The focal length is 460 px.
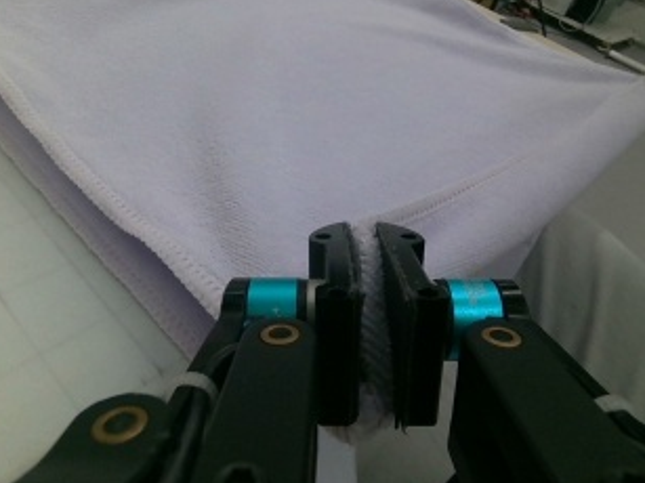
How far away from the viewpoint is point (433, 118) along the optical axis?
0.23 meters

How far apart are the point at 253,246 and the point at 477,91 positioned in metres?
0.18

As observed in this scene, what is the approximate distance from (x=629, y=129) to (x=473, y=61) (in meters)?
0.09

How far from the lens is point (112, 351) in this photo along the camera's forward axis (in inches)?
4.83

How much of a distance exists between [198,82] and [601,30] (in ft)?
11.37

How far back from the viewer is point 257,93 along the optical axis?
0.680 ft

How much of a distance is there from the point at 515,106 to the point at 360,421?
0.740 ft

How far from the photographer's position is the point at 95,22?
0.23m

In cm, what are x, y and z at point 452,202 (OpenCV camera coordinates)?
(4.6, -1.4, 16.3)

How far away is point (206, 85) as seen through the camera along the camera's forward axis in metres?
0.20

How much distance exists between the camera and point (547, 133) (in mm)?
240

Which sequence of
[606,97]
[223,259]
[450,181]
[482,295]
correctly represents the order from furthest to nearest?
[606,97], [450,181], [223,259], [482,295]

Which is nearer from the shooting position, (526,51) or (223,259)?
(223,259)

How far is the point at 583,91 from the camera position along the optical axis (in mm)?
287

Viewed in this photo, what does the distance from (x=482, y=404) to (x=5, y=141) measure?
18.3 cm

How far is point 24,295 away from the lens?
12.8 centimetres

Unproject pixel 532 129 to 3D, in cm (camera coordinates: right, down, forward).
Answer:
(11.0, -5.9, 23.9)

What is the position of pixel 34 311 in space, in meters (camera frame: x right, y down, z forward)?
(-0.080, 0.020, 0.125)

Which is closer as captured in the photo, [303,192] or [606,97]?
[303,192]

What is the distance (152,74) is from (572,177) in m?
0.19

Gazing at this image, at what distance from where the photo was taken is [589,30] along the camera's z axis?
279.0cm

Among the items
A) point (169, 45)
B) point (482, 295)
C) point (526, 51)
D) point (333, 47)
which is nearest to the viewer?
point (482, 295)

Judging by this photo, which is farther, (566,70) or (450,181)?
(566,70)
